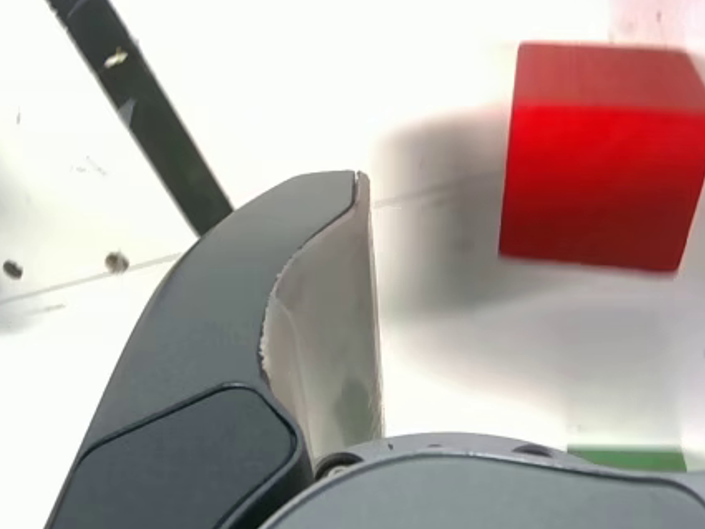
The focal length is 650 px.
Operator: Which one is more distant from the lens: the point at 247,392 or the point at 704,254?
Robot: the point at 704,254
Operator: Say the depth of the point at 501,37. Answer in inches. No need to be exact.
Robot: 6 inches
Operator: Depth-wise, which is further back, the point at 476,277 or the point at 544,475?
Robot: the point at 476,277
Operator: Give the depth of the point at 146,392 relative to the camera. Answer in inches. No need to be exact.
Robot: 3 inches
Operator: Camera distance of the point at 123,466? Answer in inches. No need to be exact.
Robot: 3 inches
